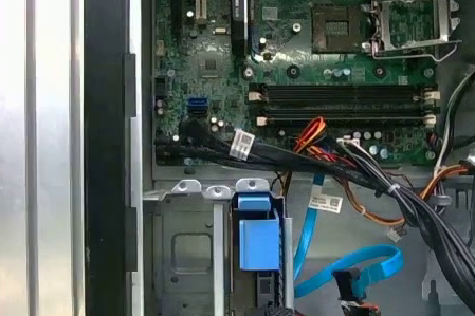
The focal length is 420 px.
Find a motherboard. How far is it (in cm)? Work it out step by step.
Position in the image: (299, 14)
Endpoints: (156, 36), (446, 36)
Span in the image = 446 - 156 = 290 px
Real span ≈ 24.2 cm
Distance from the camera = focal length × real span / span in the image = 420 × 24.2 / 290 = 35.0 cm
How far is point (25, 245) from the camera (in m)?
0.37
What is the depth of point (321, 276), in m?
0.27
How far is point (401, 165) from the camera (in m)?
0.37
